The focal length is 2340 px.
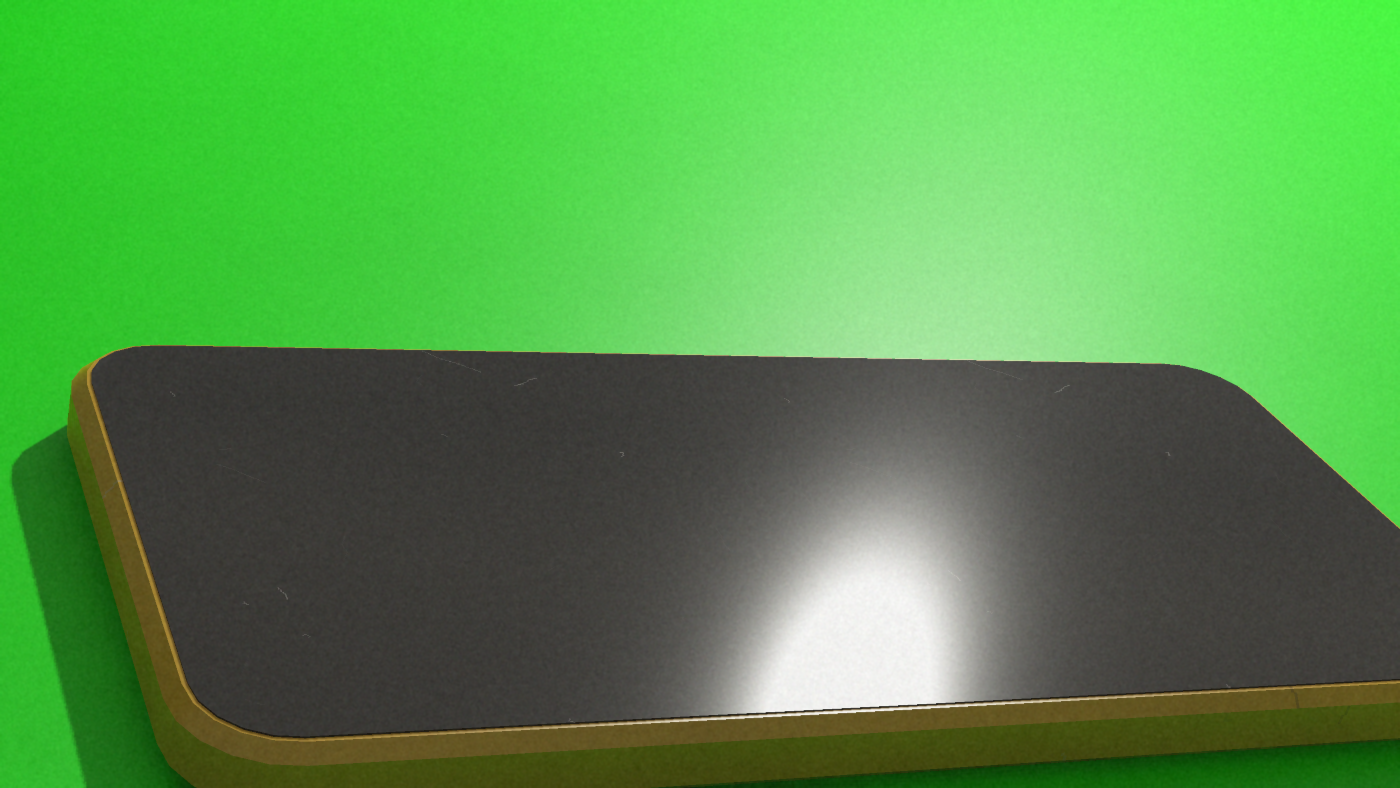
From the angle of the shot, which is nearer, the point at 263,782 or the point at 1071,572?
the point at 263,782

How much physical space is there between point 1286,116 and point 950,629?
252 millimetres

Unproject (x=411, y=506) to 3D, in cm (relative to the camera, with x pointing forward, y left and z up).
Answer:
(24.6, 3.0, -1.2)

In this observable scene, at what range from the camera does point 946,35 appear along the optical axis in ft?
1.532

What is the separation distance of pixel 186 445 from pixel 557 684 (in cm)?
5.2

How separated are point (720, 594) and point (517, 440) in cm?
3.4

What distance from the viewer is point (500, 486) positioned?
0.253 metres

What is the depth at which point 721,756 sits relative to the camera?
0.224 m

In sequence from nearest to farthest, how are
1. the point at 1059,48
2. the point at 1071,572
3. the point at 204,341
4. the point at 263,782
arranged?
the point at 263,782
the point at 1071,572
the point at 204,341
the point at 1059,48

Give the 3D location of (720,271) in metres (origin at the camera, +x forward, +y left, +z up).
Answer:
(0.339, -0.003, 0.018)

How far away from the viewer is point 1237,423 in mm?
310

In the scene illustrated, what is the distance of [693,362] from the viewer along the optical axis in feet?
0.954

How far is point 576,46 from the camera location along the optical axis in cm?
41.3

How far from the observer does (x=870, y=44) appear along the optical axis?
0.451 metres

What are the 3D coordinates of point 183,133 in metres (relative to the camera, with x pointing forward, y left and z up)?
(0.341, 0.075, 0.038)

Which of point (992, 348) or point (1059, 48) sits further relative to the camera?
point (1059, 48)

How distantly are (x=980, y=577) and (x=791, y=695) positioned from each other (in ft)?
0.123

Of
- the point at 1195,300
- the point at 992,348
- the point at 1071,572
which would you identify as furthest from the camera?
the point at 1195,300

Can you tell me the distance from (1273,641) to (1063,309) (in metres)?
0.103

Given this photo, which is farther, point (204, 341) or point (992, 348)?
point (992, 348)

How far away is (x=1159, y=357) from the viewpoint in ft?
1.134

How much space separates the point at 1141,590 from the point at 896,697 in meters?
0.044

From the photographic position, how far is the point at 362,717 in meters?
0.211
